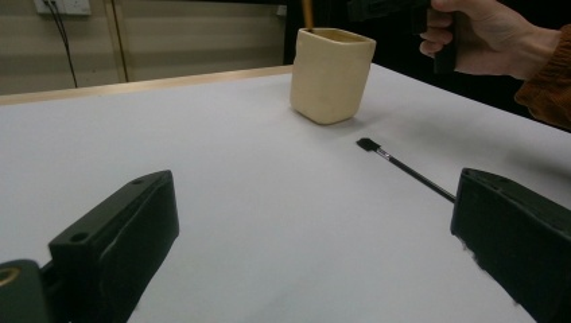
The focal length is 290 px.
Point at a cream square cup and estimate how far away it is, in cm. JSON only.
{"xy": [331, 74], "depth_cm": 35.4}
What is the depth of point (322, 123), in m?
0.394
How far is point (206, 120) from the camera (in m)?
0.373
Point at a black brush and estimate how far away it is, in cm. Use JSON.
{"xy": [404, 164], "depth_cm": 34.2}
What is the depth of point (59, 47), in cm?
114.6
